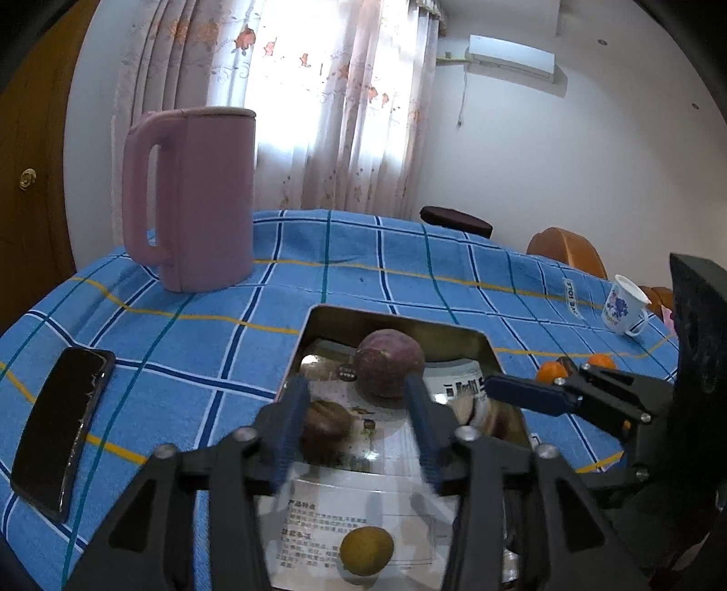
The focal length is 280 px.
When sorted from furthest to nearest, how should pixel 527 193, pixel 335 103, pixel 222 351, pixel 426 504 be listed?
pixel 527 193 → pixel 335 103 → pixel 222 351 → pixel 426 504

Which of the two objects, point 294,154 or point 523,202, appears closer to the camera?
point 294,154

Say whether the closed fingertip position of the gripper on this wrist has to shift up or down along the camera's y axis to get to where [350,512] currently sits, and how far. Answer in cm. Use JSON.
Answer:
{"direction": "down", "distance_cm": 7.6}

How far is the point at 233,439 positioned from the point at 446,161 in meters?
2.716

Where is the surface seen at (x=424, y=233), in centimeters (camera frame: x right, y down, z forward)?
(11.2, -12.5, 42.8)

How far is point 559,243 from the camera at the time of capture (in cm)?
124.1

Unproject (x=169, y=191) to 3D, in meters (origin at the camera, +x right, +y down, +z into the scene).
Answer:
(-0.197, -0.126, 0.225)

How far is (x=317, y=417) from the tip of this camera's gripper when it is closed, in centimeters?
3.6

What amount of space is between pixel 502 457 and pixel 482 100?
2.818 meters

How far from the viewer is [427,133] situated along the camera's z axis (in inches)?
84.75

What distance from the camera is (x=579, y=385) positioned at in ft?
0.382

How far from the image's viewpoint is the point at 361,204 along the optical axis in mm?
1732

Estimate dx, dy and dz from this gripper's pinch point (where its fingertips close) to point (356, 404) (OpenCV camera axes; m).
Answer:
(0.001, 0.033, 0.064)

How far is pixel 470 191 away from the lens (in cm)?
222.9

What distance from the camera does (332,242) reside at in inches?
15.80

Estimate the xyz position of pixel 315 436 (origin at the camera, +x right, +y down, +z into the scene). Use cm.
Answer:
(-2.2, 6.9, 14.2)

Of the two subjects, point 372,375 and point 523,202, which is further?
point 523,202

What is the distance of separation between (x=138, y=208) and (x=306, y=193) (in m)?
1.242

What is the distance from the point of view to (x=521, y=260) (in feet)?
1.399

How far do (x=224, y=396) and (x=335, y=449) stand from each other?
0.284 feet

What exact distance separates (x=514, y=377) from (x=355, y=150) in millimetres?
1606

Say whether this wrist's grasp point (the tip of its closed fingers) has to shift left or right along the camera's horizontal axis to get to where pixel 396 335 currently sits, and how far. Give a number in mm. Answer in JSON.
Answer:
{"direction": "right", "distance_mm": 29}

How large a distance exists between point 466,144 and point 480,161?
0.198 m

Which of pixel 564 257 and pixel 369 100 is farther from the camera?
pixel 369 100

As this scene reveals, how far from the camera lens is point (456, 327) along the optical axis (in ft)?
0.711

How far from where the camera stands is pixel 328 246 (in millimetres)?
399

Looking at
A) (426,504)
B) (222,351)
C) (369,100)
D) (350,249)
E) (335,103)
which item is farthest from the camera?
(369,100)
